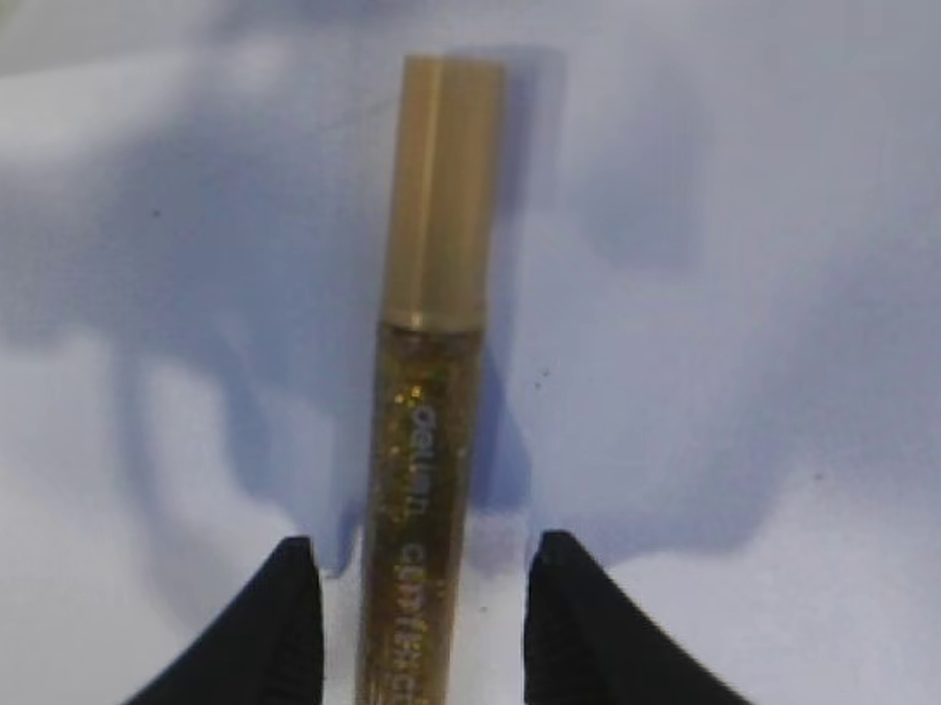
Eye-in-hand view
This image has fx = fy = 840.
The end effector points straight at the glue at (426, 433) after shifting 0 centimetres to the right and 2 centimetres up.
